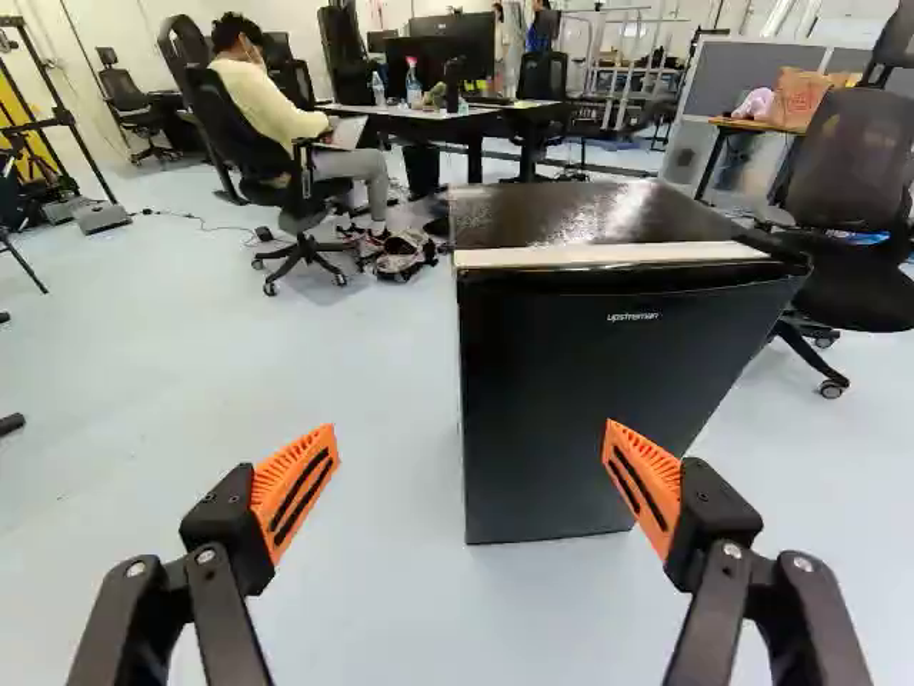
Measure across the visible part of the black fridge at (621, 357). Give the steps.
True size ≈ 46.5 cm
Edge pixels: (459, 365), (759, 351)
Size in pixels = √((759 − 459)² + (365 − 351)²) = 300 px
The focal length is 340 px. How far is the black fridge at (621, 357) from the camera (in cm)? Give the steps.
Distance from the camera = focal length × true size / size in pixels = 340 × 46.5 / 300 = 52.7 cm
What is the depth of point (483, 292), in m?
0.425
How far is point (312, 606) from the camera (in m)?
0.808
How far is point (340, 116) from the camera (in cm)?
192.1
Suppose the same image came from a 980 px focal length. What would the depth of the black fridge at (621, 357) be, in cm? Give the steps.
Distance from the camera = focal length × true size / size in pixels = 980 × 46.5 / 300 = 151.9 cm
